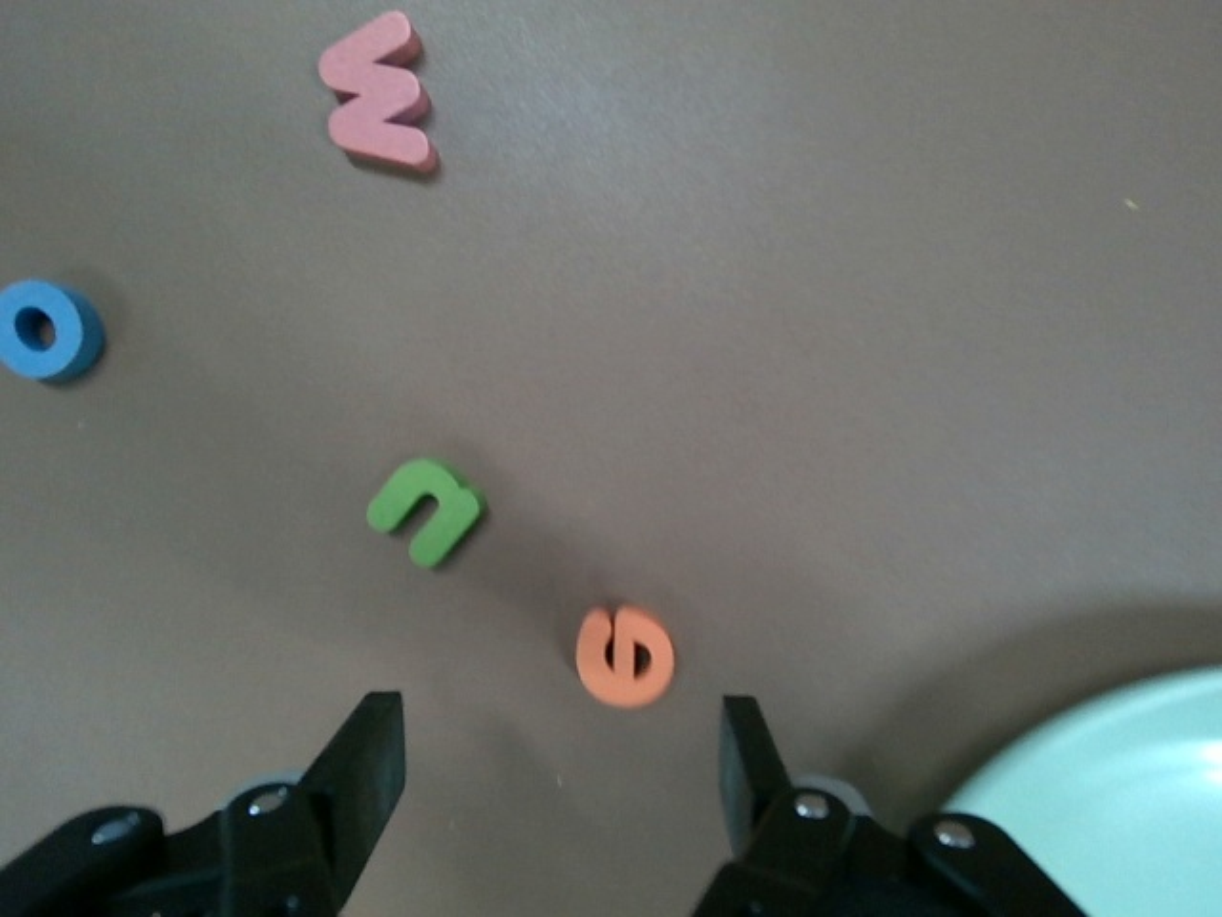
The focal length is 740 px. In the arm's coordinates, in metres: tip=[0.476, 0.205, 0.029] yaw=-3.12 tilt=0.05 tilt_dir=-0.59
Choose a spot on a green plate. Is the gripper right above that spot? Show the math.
Green plate: at (1110, 793)
Going straight down, the gripper lands at: (578, 674)
Gap right in the picture: about 0.140 m
Gap up in the picture: about -0.033 m
Picture right, in the arm's axes = (cos(yaw), sin(yaw)) = (cos(-3.12), sin(-3.12)) = (-1.000, -0.022)
Picture up, in the arm's axes = (-sin(yaw), cos(yaw)) = (0.022, -1.000)
Move = gap right * picture right + gap up * picture up = 0.140 * (-1.000, -0.022) + (-0.033) * (0.022, -1.000) = (-0.141, 0.030) m
Target = tip + move = (0.476, 0.205) + (-0.141, 0.030) = (0.335, 0.235) m
Distance to move = sqrt((-0.141)^2 + 0.030^2) = 0.144 m
Lined up (within 0.02 m)? 0.144 >= 0.02, so no
